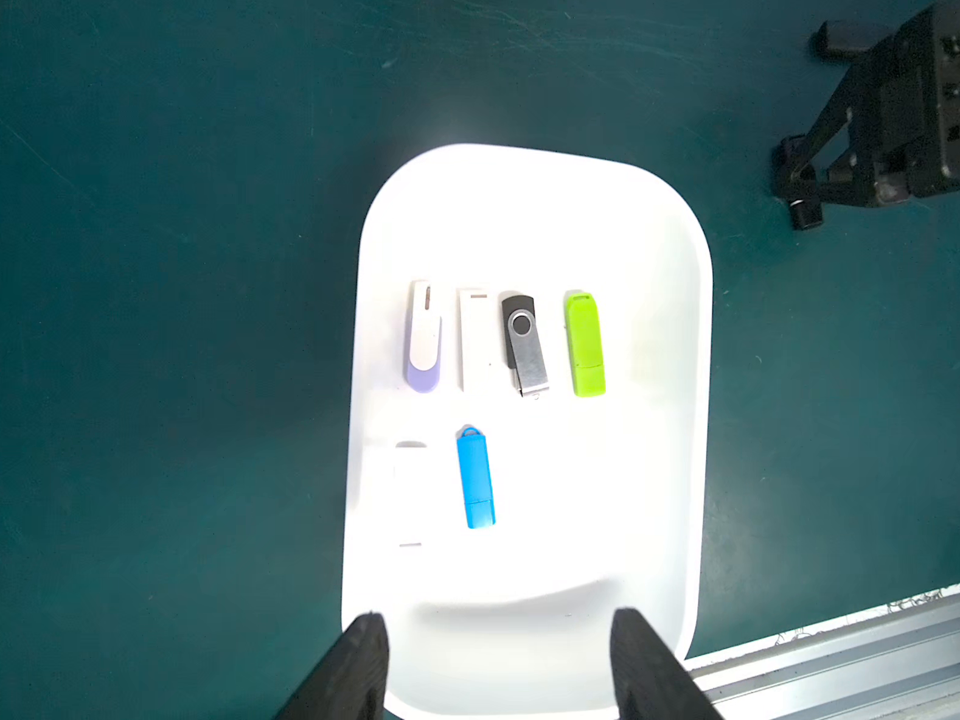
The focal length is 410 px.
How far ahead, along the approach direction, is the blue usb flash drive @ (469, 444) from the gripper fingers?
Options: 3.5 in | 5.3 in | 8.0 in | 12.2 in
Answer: 5.3 in
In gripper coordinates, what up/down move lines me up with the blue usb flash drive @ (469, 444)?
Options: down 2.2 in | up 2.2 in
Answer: down 2.2 in
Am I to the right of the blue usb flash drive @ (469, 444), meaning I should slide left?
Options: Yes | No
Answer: Yes
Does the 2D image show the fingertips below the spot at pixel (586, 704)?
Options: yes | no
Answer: no
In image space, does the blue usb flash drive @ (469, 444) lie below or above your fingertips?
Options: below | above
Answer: above
